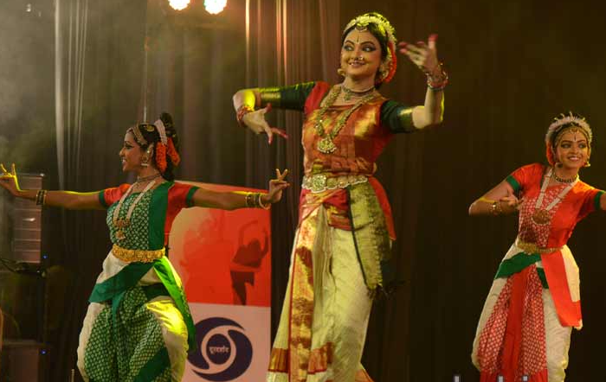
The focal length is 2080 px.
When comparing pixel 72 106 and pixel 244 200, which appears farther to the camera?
pixel 72 106

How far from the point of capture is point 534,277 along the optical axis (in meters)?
10.6

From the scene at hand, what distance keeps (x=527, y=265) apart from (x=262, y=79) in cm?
563

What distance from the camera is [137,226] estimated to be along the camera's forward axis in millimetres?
9562

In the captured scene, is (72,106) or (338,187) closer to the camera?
(338,187)

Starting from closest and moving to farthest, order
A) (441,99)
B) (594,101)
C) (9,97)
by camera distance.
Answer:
1. (441,99)
2. (594,101)
3. (9,97)

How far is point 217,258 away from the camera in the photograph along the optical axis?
1420 centimetres

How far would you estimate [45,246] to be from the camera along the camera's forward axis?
16.7 m

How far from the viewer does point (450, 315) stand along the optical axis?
575 inches

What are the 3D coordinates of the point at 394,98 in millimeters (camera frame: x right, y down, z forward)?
(667, -680, 15215)

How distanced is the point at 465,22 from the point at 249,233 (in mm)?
2208

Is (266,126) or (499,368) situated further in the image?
(499,368)

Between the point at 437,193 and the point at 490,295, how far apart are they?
160 inches

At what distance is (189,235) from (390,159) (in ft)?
5.99

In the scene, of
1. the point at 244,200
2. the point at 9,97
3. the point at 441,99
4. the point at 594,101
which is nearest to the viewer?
the point at 441,99

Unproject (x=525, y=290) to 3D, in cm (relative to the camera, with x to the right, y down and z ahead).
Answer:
(113, 51, 1058)

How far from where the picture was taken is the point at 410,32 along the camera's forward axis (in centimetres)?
1502

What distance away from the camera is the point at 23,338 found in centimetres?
1635

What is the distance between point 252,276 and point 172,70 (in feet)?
8.47

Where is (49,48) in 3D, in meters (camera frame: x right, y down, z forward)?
(-2.04, -1.15, 16.79)

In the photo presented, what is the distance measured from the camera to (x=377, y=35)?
8.42 metres

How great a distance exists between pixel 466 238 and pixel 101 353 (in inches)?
214

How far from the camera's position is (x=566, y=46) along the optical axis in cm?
1412
